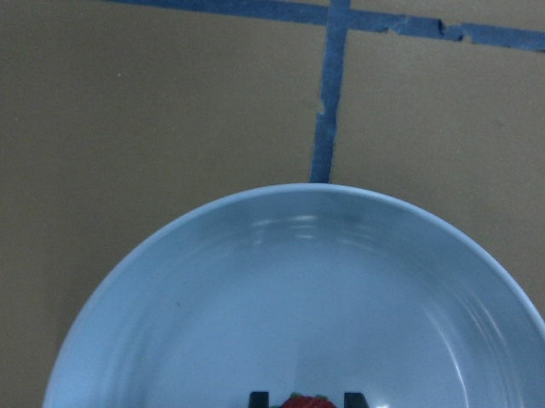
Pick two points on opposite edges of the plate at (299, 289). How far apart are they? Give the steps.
True size ≈ 16.6 cm
Edge pixels: (91, 295), (526, 295)
Size in pixels = 526 - 91 = 435 px
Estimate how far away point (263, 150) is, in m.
0.177
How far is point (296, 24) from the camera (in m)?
0.182
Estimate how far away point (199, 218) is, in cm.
15.1
